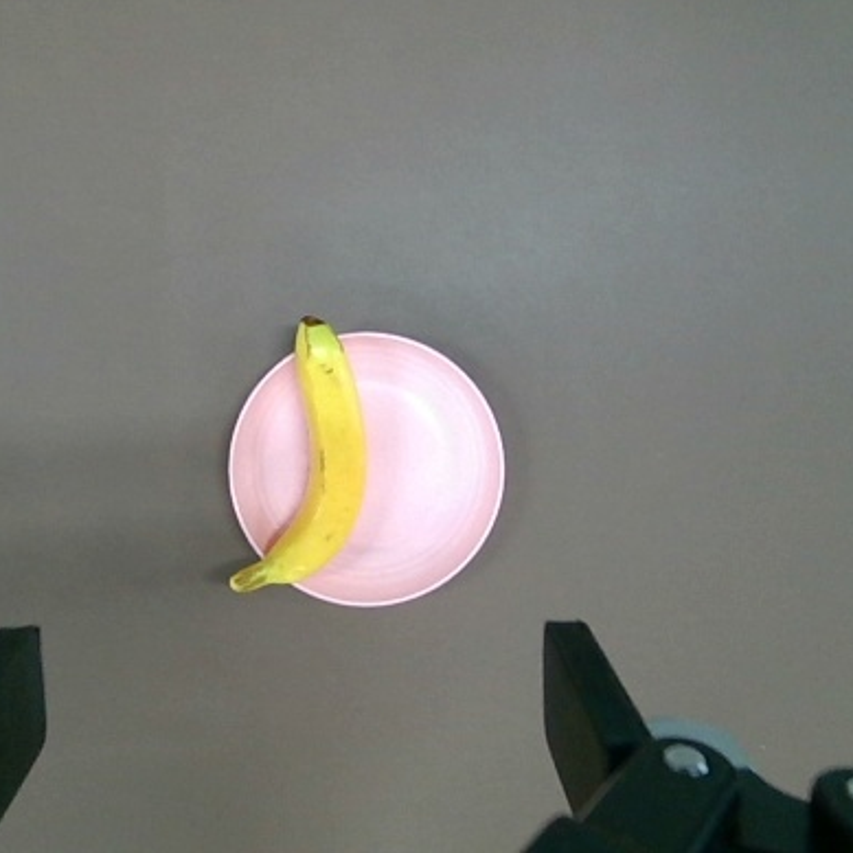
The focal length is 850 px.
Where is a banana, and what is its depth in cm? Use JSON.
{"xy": [325, 457], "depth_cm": 57.7}
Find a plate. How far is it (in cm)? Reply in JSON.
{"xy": [426, 476], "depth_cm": 61.9}
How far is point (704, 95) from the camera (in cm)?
62.1
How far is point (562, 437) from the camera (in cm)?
62.6
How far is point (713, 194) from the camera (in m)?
0.622
